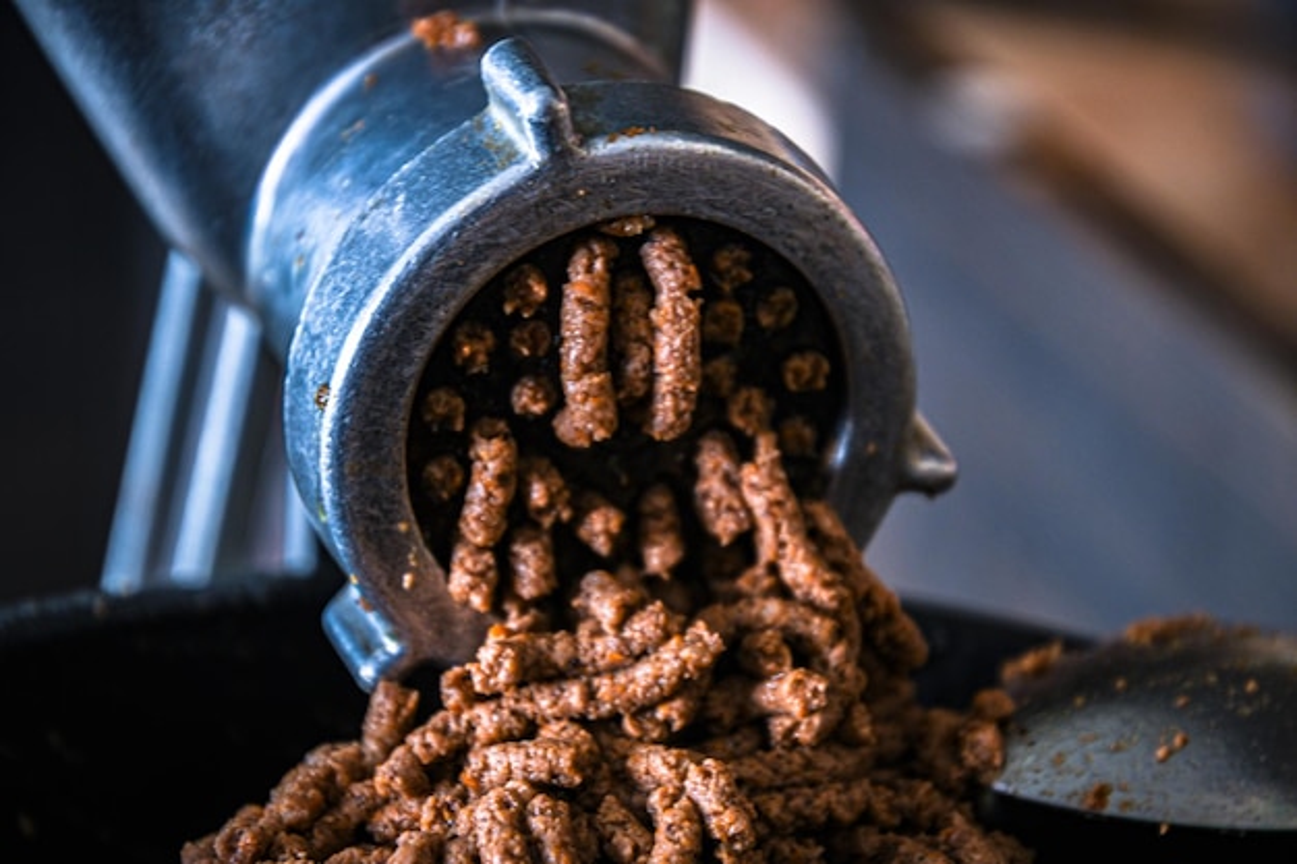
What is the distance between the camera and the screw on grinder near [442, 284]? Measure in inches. 11.8 inches.
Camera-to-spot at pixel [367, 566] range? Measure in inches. 12.3 inches.
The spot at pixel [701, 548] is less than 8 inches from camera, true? No.
